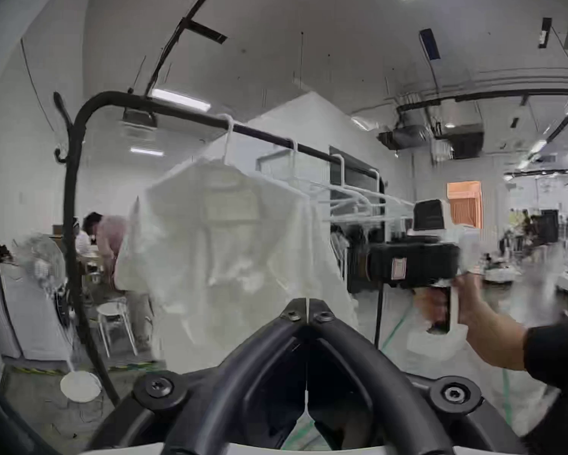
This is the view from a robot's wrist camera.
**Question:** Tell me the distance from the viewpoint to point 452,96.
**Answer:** Looks like 3.528 metres.

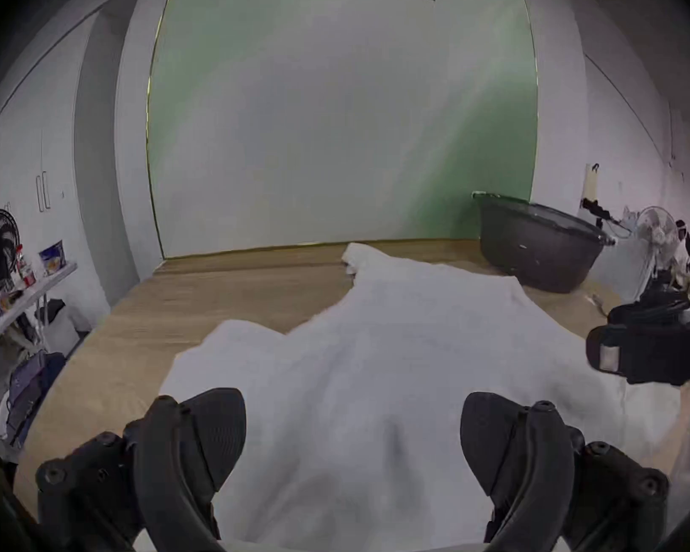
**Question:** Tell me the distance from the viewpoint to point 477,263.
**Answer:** Looks like 0.514 metres.

